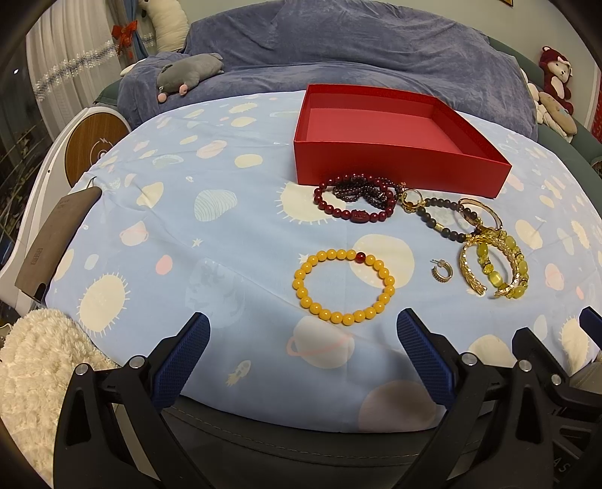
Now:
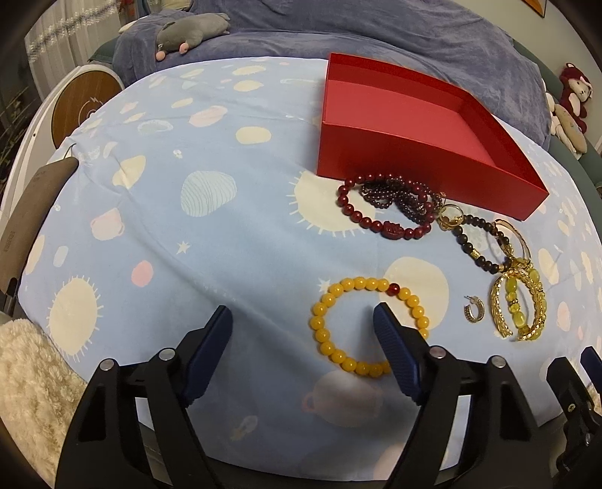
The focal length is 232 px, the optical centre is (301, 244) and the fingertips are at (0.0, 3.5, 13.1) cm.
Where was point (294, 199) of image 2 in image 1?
[280, 203]
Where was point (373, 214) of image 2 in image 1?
[343, 206]
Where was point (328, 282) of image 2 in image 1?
[307, 256]
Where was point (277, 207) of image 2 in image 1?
[267, 209]
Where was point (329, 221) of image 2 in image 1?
[307, 215]
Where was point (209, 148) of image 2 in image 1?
[214, 173]
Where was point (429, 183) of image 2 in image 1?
[391, 177]
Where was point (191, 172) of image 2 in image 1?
[201, 191]
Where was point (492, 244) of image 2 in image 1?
[459, 219]
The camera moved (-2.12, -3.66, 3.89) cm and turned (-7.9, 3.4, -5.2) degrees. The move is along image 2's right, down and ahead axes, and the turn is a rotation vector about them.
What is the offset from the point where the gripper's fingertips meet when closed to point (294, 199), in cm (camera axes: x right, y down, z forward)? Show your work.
Match in image 1: (280, 203)
Lens distortion: small
Corrected for the turn = (280, 203) rotated by (7.9, -3.4, 5.2) degrees = (270, 166)
Parallax in y = 166 − 199 = -33 px
Pixels from centre = 166 − 244 = -78 px
Depth = (focal length × move down − pixels from centre × move ahead) ÷ parallax = (232 × (-3.66) − (-78) × 3.89) ÷ (-33) = (-849.12 − (-303.42)) ÷ (-33) = -545.7 ÷ (-33) = 16.5 cm
Right of the camera = (x − centre x) × depth ÷ focal length = (294 − 301) × 16.5 ÷ 232 = -0.5 cm
Down from the camera = (y − centre y) × depth ÷ focal length = (199 − 244) × 16.5 ÷ 232 = -3.2 cm
From the fingertips = (right, down, depth) − fingertips = (-0.5, -3.2, 16.5) − (0.0, 3.5, 13.1) = (-0.5, -6.7, 3.4) cm
Between the fingers? no
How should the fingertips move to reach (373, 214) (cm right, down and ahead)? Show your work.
Match in image 1: (343, 206)
Lens distortion: small
Corrected for the turn = (343, 206) rotated by (7.9, -3.4, 5.2) degrees = (335, 176)
Parallax in x = 335 − 373 = -38 px
Pixels from centre = 335 − 301 = 34 px
Depth = (focal length × move right − pixels from centre × move ahead) ÷ parallax = (232 × (-2.12) − 34 × 3.89) ÷ (-38) = (-491.84 − 132.26) ÷ (-38) = -624.1 ÷ (-38) = 16.4 cm
Right of the camera ≈ 5.3 cm
Down from the camera ≈ -2.2 cm
From the fingertips = (right, down, depth) − fingertips = (5.3, -2.2, 16.4) − (0.0, 3.5, 13.1) = (5.3, -5.7, 3.3) cm
Between the fingers? no
